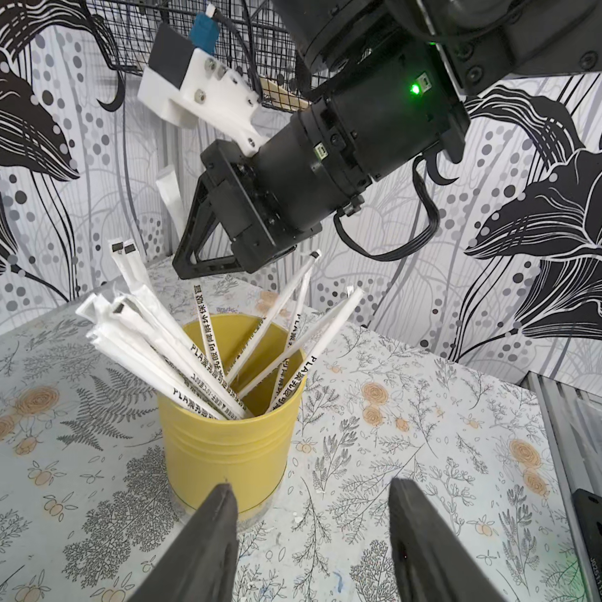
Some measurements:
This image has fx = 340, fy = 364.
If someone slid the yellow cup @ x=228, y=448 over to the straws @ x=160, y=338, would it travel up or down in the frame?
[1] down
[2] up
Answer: [2]
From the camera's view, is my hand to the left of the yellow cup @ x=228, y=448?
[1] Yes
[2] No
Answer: [2]
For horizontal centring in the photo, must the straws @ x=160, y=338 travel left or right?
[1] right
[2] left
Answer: [1]
